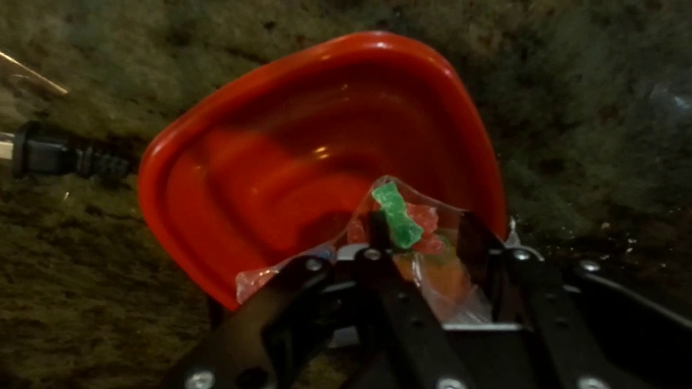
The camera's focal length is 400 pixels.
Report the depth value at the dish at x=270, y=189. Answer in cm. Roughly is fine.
That's 18 centimetres.
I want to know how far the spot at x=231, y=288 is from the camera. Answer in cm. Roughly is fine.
About 21 centimetres.
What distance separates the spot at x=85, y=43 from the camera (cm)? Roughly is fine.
I'd estimate 15 centimetres.
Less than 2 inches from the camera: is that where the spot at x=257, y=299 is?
no
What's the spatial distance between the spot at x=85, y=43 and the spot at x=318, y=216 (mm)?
It's about 115 millimetres.
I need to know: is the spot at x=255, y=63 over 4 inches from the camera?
yes
